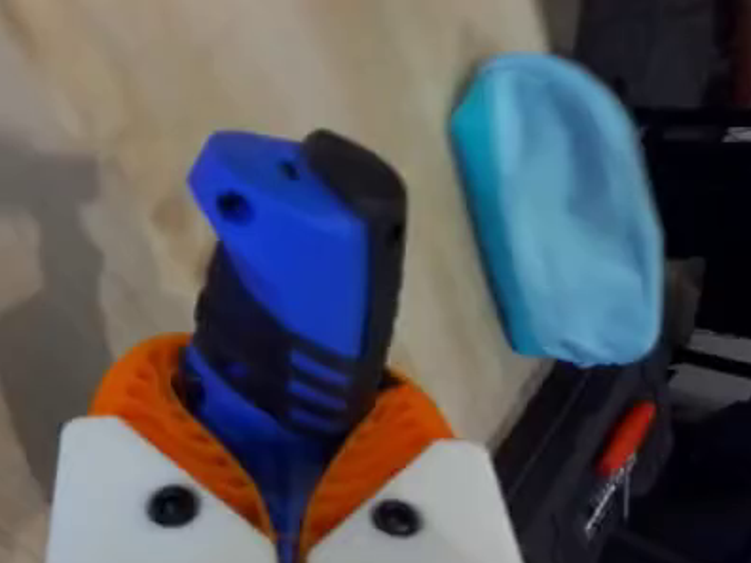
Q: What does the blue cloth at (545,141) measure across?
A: Around 9.9 cm
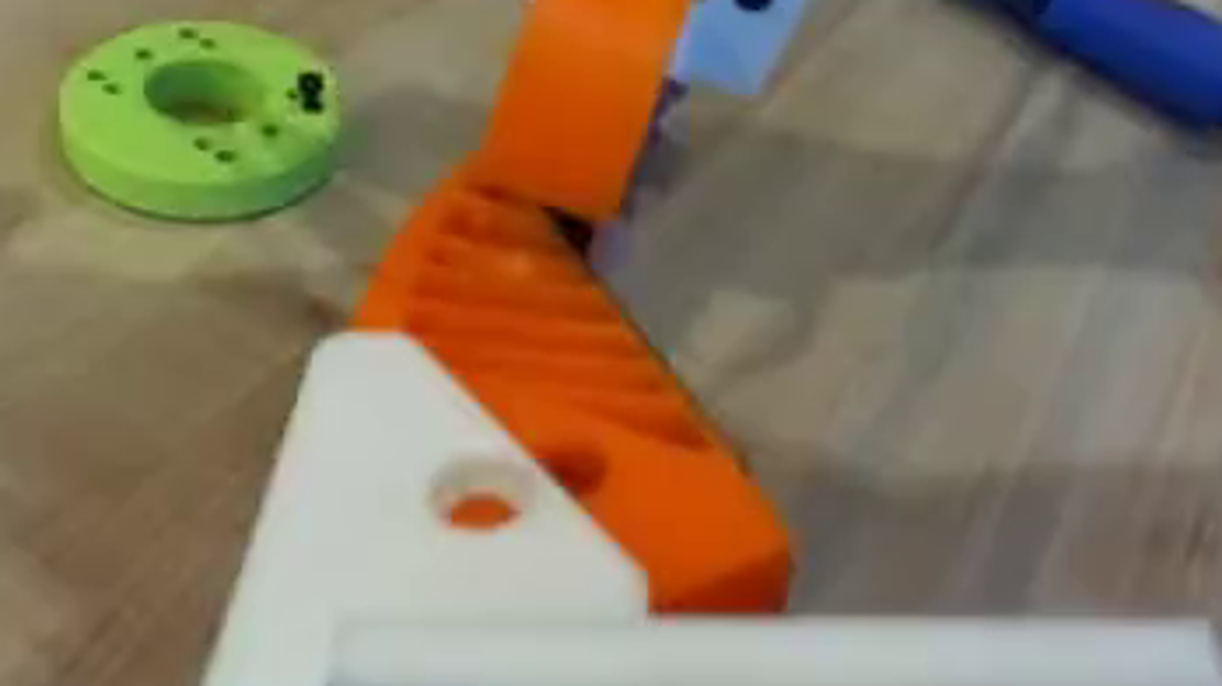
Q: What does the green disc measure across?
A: Around 8.3 cm
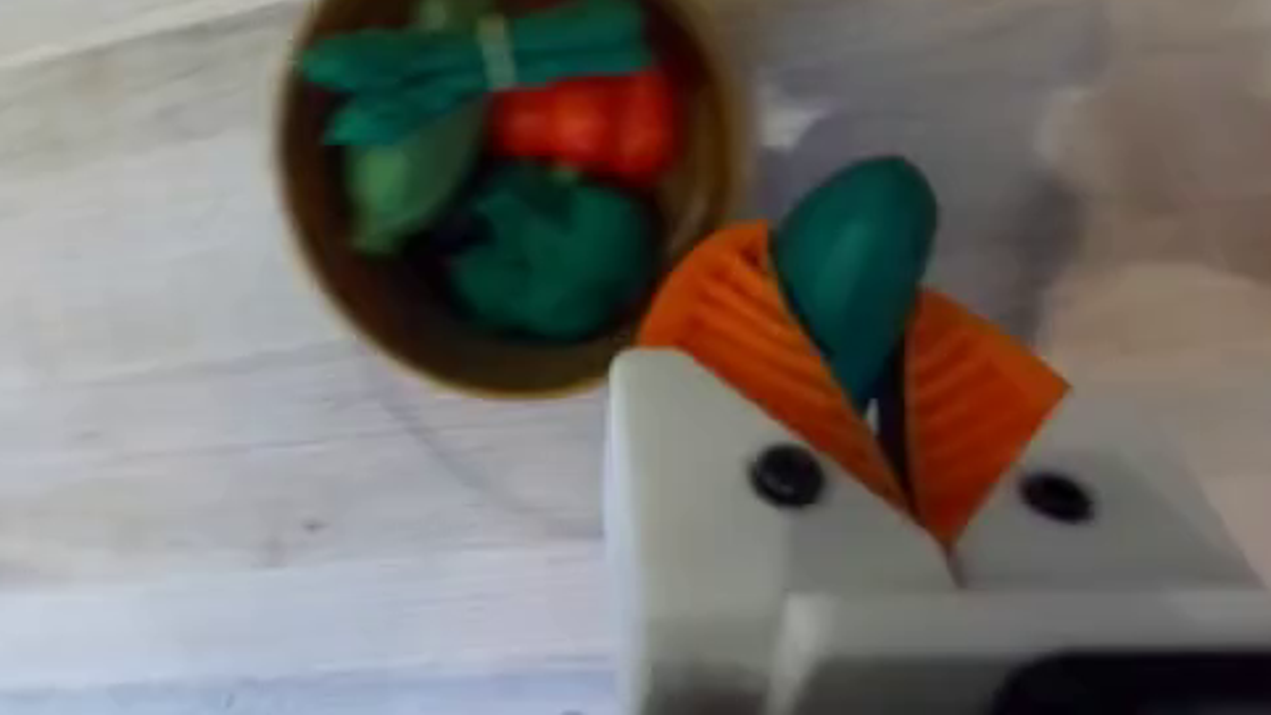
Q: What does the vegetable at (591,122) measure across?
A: Around 2.8 cm
